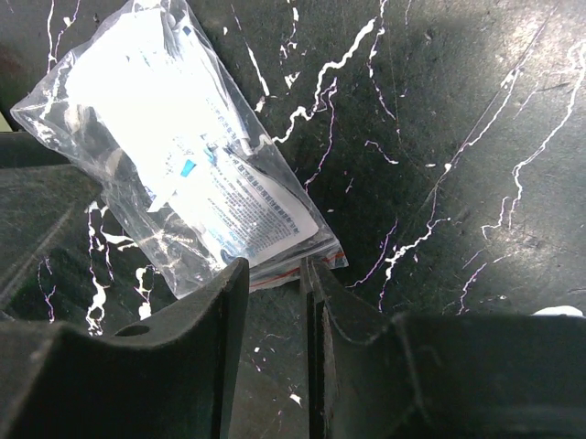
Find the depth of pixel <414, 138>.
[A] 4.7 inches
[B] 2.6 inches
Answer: [A] 4.7 inches
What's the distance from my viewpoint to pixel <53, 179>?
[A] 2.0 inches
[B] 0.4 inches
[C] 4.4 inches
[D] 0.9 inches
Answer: [C] 4.4 inches
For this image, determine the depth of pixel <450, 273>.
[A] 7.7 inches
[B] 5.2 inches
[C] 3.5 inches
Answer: [B] 5.2 inches
